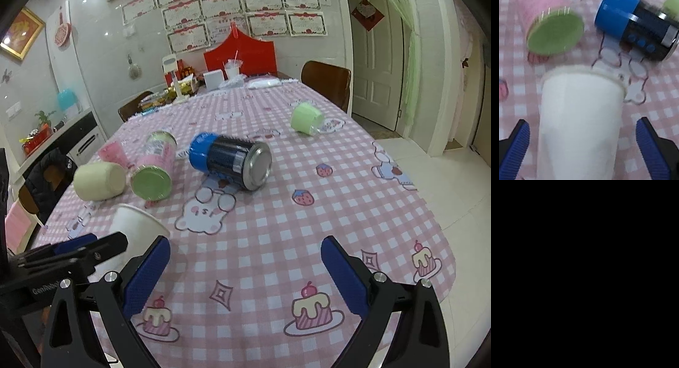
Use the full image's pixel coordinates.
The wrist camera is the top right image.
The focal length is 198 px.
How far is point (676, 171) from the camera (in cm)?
7.0
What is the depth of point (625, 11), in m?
0.237
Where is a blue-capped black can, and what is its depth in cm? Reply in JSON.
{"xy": [641, 23], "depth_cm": 23.4}
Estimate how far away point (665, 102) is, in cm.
23.1
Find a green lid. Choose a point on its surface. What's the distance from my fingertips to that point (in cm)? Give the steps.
Where the fingertips would meet: pixel (581, 122), depth ≈ 13.1 cm
Green lid: pixel (551, 20), depth ≈ 19.0 cm
Ahead = object depth − fingertip depth = 19.0 − 13.1 = 5.9 cm
Right of the fingertips ≈ -3.0 cm
Down from the fingertips ≈ -8.5 cm
Distance = √(ahead² + right² + down²) = √(5.9² + (-3.0)² + (-8.5)²) = 10.8 cm
